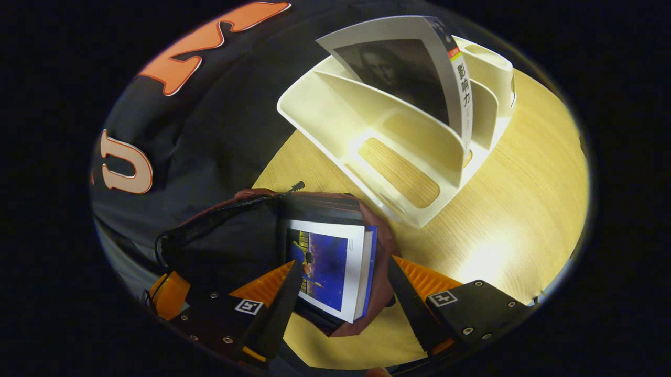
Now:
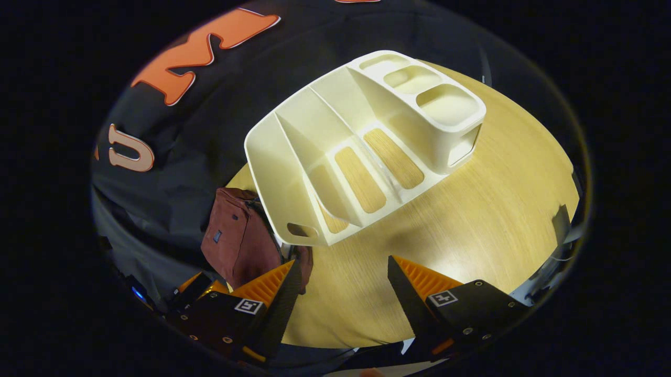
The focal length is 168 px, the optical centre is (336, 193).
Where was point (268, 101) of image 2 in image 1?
[284, 87]
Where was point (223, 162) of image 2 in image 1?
[236, 170]
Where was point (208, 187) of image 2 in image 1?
[222, 203]
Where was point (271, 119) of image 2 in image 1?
[313, 79]
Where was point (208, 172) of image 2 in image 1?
[220, 183]
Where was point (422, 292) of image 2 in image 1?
on the gripper
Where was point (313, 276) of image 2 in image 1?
hidden
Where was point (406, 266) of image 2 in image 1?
on the gripper
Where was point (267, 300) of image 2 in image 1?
on the gripper
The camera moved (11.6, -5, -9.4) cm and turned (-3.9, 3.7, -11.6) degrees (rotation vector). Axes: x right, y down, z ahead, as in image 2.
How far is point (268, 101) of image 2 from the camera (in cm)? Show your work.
In image 1: (284, 87)
Lens distortion: too large to triangulate
Estimated depth ≈ 40.8 cm
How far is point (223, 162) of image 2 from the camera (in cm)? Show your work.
In image 1: (236, 170)
Lens distortion: too large to triangulate
Estimated depth ≈ 52.2 cm
